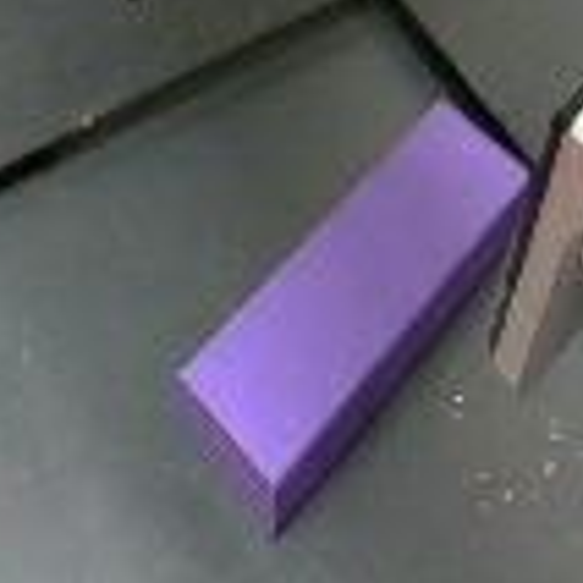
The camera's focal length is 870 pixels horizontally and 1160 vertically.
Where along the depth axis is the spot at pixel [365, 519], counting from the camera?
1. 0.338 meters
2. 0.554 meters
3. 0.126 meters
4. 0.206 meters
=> 4
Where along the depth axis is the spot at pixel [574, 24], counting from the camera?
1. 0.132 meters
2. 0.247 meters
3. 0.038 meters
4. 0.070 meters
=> 2
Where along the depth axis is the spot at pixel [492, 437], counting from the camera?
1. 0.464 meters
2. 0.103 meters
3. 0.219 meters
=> 3
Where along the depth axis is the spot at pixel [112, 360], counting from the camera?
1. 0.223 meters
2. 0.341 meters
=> 1
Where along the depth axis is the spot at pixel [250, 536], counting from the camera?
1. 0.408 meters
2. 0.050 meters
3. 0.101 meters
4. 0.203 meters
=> 4
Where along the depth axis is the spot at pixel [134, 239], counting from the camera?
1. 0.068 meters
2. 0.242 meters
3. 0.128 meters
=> 2
